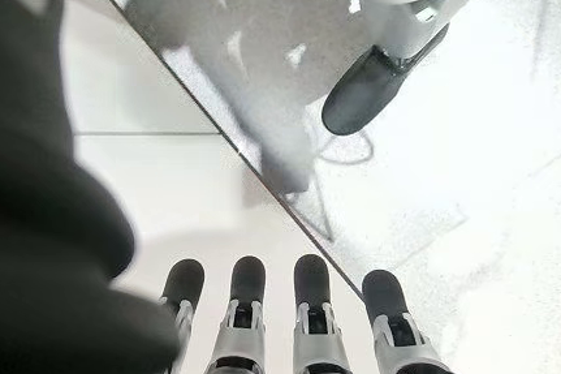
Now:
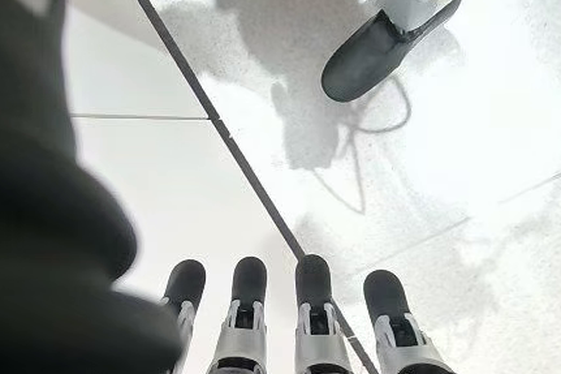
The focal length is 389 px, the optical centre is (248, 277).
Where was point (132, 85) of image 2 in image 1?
[144, 106]
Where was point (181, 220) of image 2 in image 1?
[216, 232]
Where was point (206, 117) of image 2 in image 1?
[216, 134]
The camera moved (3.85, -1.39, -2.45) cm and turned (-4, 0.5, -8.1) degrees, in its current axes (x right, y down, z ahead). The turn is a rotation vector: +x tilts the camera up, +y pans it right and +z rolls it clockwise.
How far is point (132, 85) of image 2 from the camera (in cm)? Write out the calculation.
Same point in image 1: (144, 106)
Lens distortion: small
Corrected for the turn = (144, 106) rotated by (4, -0.5, 8.1) degrees = (165, 58)
Disparity in x = 165 - 132 = 33 px
Pixels from centre = 165 - 248 = -83 px
Depth = (focal length * move right - pixels from centre * move ahead) / disparity = (389 * 3.85 - (-83) * (-2.45)) / 33 = (1497.65 - 203.35) / 33 = 1294.3 / 33 = 39.2 cm
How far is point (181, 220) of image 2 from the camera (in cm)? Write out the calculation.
Same point in image 1: (216, 232)
Lens distortion: small
Corrected for the turn = (216, 232) rotated by (4, -0.5, 8.1) degrees = (221, 200)
Disparity in x = 221 - 181 = 40 px
Pixels from centre = 221 - 248 = -27 px
Depth = (focal length * move right - pixels from centre * move ahead) / disparity = (389 * 3.85 - (-27) * (-2.45)) / 40 = (1497.65 - 66.15) / 40 = 1431.5 / 40 = 35.8 cm
